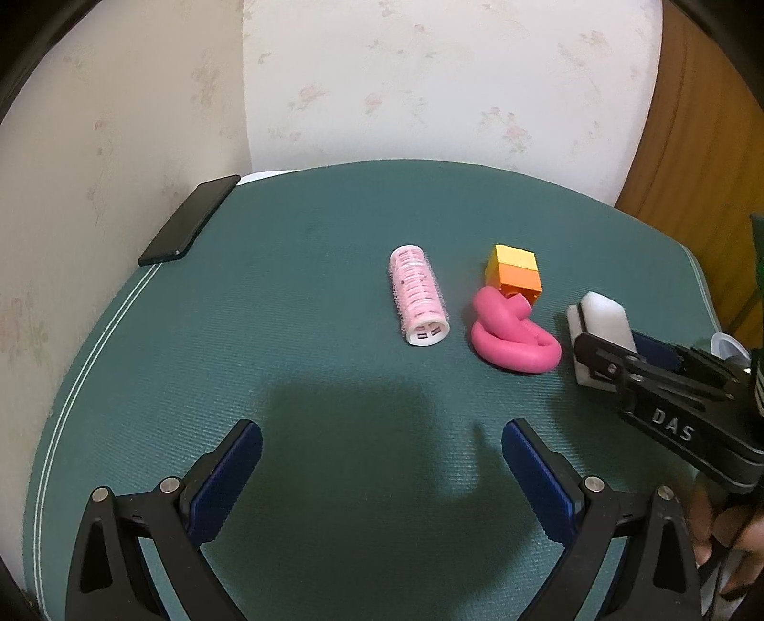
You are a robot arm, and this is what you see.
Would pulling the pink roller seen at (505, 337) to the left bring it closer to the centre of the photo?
yes

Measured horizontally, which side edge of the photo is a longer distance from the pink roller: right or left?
left

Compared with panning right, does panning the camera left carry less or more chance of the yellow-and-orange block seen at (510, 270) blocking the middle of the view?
less

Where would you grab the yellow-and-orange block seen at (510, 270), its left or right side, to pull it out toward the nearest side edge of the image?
right

